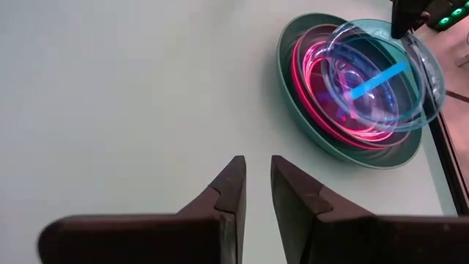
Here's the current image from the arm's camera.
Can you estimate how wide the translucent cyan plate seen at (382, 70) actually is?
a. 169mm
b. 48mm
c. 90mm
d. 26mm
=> a
